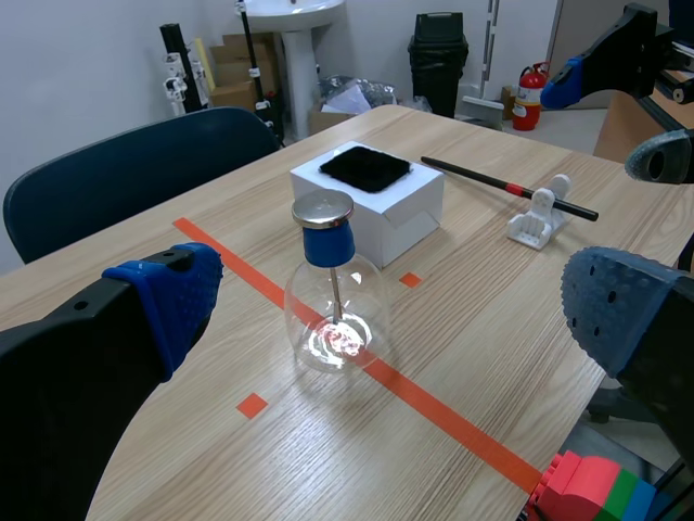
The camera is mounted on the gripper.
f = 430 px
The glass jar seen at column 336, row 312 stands 15.7 centimeters high.
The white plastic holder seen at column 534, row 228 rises 5.7 centimeters from the table.
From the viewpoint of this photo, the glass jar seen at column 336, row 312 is 34.4 centimeters away.
